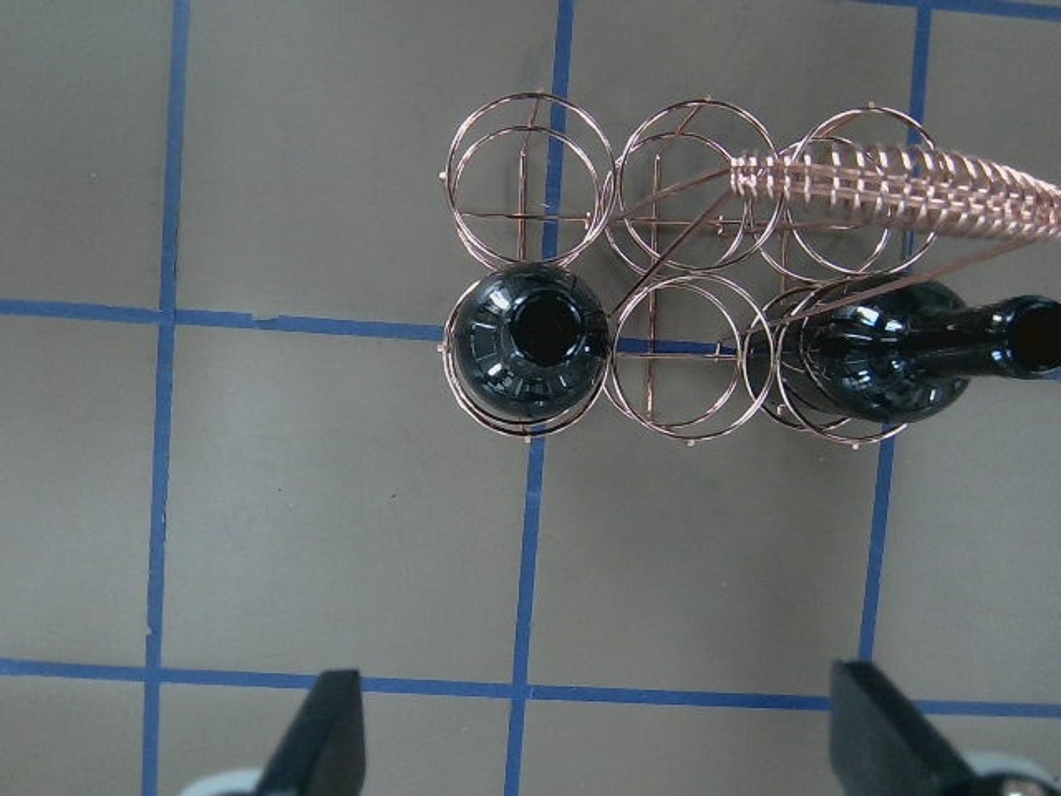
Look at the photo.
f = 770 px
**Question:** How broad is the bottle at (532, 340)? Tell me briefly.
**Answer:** About 7.0 cm.

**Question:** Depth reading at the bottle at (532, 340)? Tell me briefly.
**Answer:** The bottle at (532, 340) sits about 25.1 cm away.

